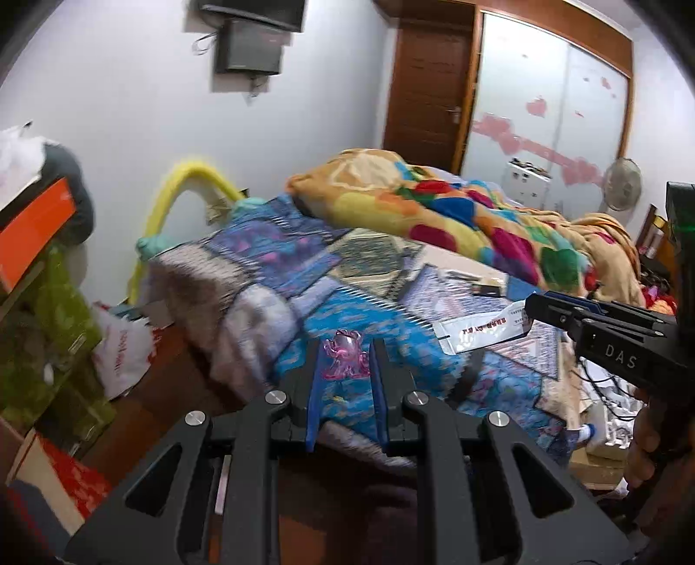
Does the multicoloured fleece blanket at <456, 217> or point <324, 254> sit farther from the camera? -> Between the multicoloured fleece blanket at <456, 217> and point <324, 254>, the one lying at greater depth is the multicoloured fleece blanket at <456, 217>.
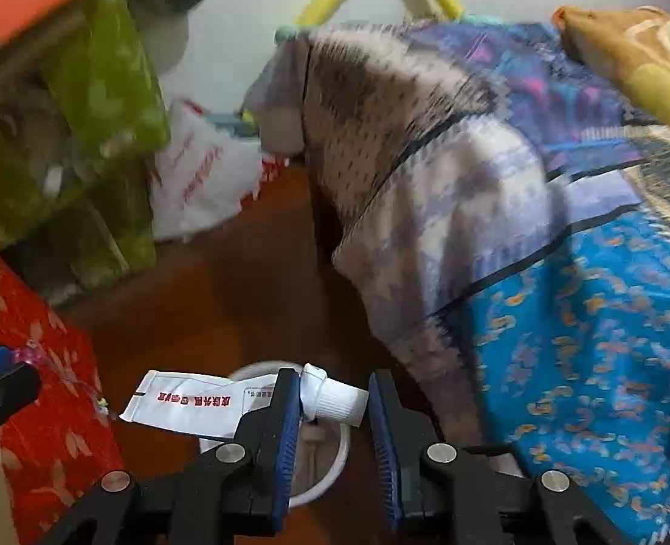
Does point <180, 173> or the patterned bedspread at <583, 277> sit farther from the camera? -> Between point <180, 173> and the patterned bedspread at <583, 277>, the one lying at greater depth is point <180, 173>.
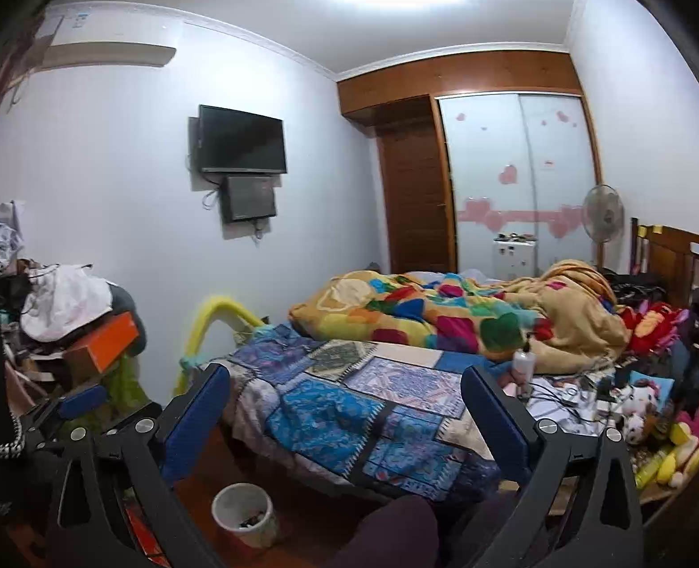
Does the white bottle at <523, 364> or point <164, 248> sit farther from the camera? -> Between the white bottle at <523, 364> and point <164, 248>, the one lying at greater depth is point <164, 248>.
